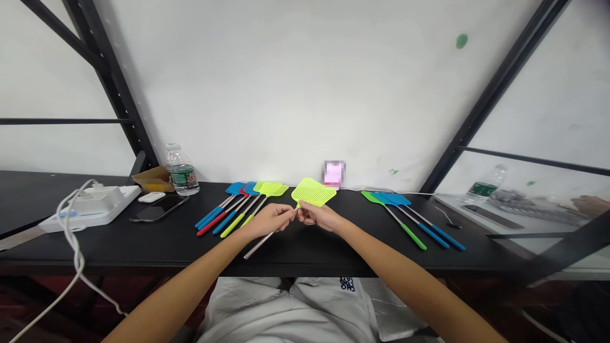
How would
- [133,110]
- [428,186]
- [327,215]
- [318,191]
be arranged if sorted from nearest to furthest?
[327,215] < [318,191] < [133,110] < [428,186]

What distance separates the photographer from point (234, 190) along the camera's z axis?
1.856 feet

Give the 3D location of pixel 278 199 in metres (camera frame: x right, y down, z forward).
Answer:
(-0.104, 0.127, 0.536)

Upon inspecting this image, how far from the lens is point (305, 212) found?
399mm

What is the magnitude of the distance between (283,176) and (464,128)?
710mm

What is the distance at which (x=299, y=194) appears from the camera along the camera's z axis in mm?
394

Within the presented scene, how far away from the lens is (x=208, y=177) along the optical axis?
0.64 meters

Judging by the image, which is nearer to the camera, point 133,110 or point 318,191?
point 318,191

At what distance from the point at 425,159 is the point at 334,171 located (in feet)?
1.27

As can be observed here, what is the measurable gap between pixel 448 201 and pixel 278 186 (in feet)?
2.47

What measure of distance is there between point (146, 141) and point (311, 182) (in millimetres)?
615

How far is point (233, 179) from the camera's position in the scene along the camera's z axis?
63.4cm

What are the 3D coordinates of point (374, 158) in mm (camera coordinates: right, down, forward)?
(271, -71, 619)

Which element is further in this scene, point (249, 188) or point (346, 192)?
point (346, 192)

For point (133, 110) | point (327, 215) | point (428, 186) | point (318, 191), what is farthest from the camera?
point (428, 186)

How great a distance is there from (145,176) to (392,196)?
3.019 ft

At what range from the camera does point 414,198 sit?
2.203ft

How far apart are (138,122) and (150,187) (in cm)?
28.6

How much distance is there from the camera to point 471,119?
20.62 inches

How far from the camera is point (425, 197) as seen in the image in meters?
0.71

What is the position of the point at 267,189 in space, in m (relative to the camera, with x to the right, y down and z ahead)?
(-0.156, 0.091, 0.583)

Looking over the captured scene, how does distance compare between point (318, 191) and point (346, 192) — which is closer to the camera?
point (318, 191)

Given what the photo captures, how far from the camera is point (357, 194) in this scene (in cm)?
64.8
